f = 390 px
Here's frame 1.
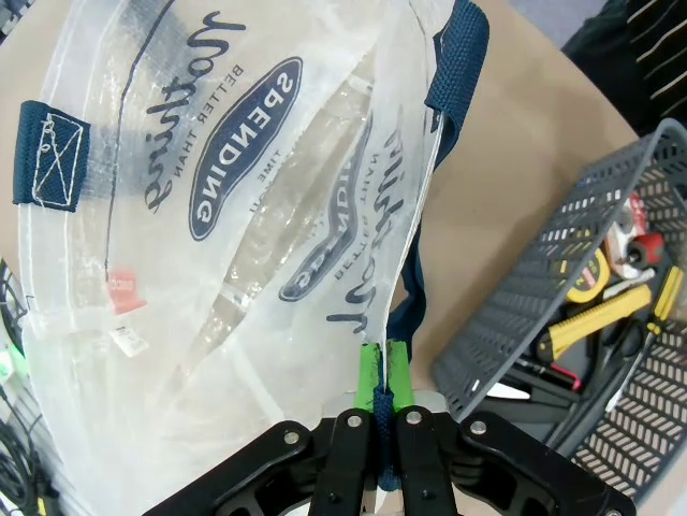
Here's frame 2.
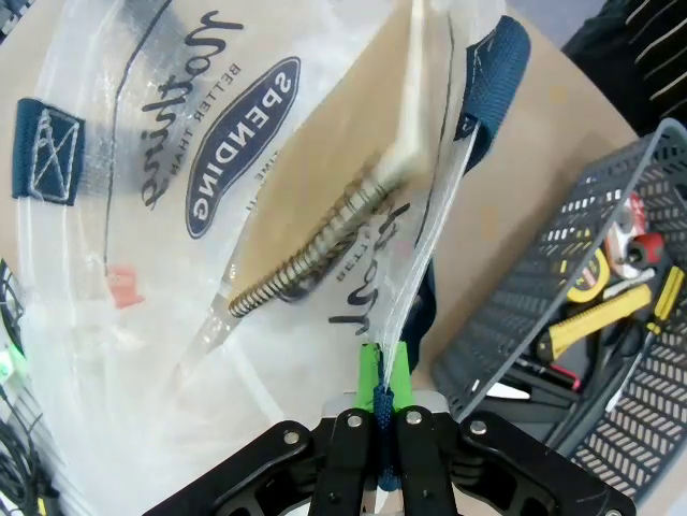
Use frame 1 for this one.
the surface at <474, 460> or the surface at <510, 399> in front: the surface at <474, 460>
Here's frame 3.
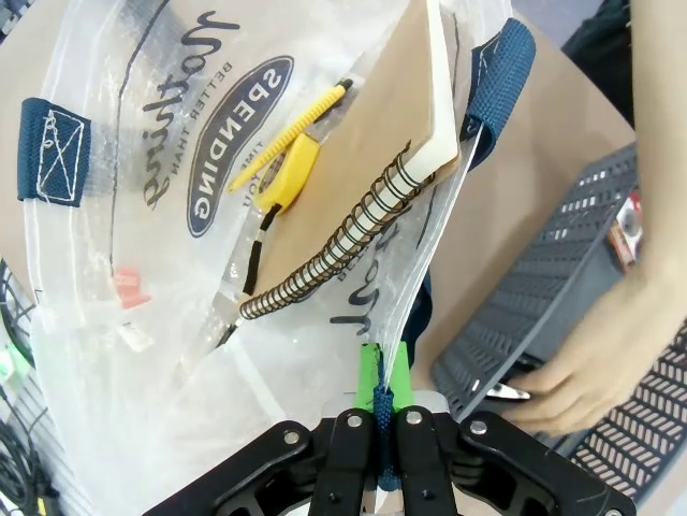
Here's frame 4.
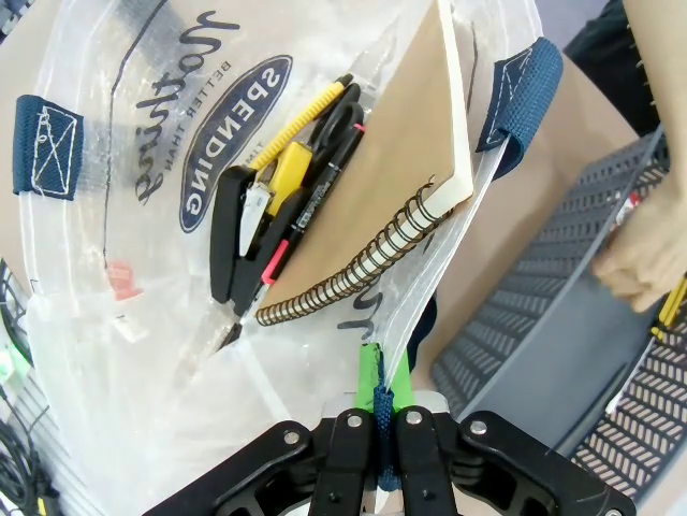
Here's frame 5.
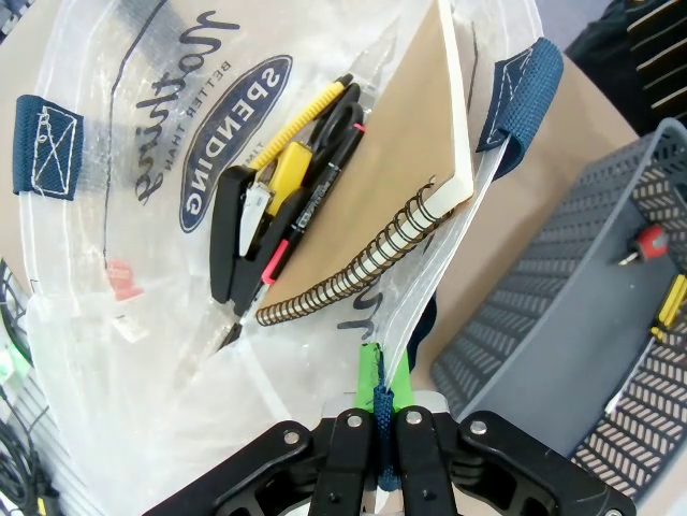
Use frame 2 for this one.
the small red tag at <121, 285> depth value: 340 mm
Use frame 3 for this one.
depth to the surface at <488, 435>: 87 mm
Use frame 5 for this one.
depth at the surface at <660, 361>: 341 mm
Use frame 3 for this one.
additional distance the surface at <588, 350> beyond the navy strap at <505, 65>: 115 mm
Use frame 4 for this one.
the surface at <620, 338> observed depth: 364 mm
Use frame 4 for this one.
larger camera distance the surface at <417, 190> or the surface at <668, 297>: the surface at <668, 297>
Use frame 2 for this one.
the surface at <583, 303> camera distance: 335 mm
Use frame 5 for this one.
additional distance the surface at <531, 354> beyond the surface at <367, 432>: 268 mm
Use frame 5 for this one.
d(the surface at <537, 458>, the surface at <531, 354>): 327 mm
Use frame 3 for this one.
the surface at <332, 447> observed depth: 90 mm
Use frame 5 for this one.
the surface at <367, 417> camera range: 101 mm
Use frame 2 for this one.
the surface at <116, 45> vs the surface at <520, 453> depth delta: 239 mm
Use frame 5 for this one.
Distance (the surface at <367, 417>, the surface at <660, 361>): 448 mm
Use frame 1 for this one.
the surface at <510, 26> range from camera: 337 mm
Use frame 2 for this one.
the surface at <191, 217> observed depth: 337 mm
